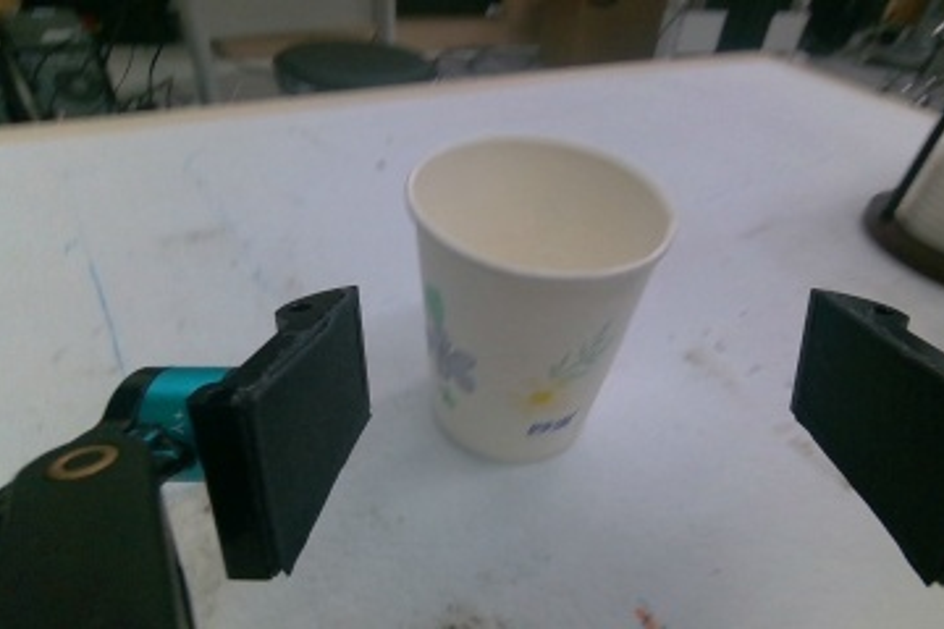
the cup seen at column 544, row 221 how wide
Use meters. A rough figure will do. 0.06 m wide.
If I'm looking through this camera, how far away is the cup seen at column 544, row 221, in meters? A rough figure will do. 0.18 m from the camera.
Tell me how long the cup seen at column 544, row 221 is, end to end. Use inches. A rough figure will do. My estimate is 4 in.
